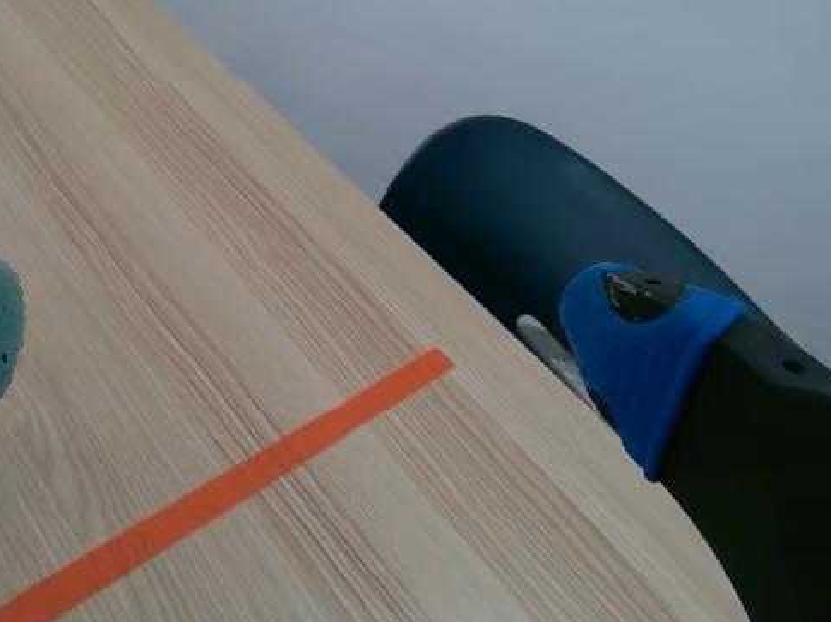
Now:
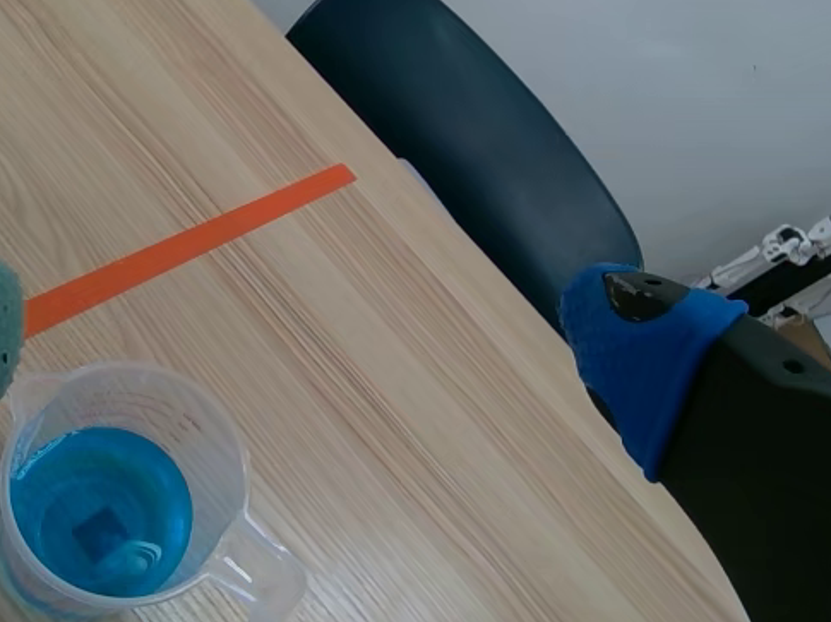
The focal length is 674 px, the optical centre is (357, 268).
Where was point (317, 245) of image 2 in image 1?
[399, 464]
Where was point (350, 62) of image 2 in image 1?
[452, 218]
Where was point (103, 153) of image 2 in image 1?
[150, 379]
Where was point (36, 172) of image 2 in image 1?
[73, 413]
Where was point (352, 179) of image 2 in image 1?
[448, 366]
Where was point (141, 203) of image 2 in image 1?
[186, 436]
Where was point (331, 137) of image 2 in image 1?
[424, 317]
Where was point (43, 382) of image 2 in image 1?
out of view
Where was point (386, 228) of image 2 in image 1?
[491, 428]
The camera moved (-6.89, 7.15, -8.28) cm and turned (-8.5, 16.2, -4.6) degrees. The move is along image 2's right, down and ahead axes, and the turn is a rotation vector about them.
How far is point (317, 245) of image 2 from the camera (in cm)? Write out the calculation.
In image 1: (399, 464)
Lens distortion: small
With the camera's turn undone = (399, 464) rotated by (8.5, -16.2, 4.6) degrees = (196, 357)
Parallax in x = 196 − 317 = -121 px
Pixels from centre = 196 − 357 = -161 px
Depth = (focal length × move right − pixels from centre × move ahead) / parallax = (674 × (-6.89) − (-161) × (-8.28)) / (-121) = (-4643.86 − 1333.08) / (-121) = -5976.94 / (-121) = 49.4 cm
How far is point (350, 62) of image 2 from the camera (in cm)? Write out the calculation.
In image 1: (452, 218)
Lens distortion: small
With the camera's turn undone = (452, 218) rotated by (8.5, -16.2, 4.6) degrees = (268, 115)
Parallax in x = 268 − 350 = -82 px
Pixels from centre = 268 − 357 = -89 px
Depth = (focal length × move right − pixels from centre × move ahead) / parallax = (674 × (-6.89) − (-89) × (-8.28)) / (-82) = (-4643.86 − 736.92) / (-82) = -5380.78 / (-82) = 65.6 cm
